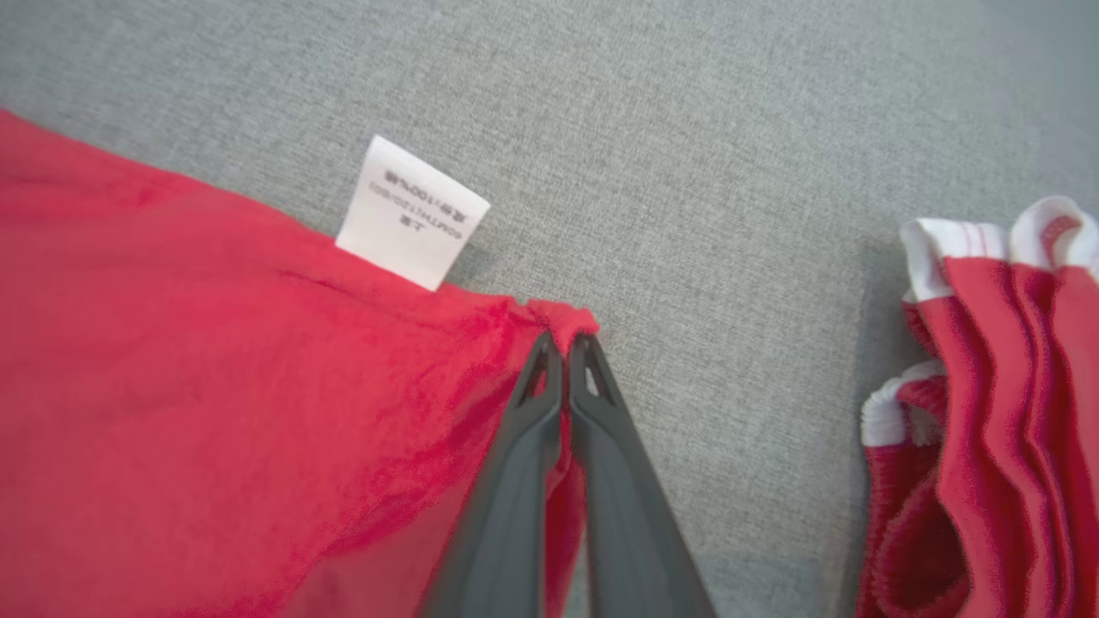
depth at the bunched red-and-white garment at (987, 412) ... 10 cm
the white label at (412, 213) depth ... 9 cm
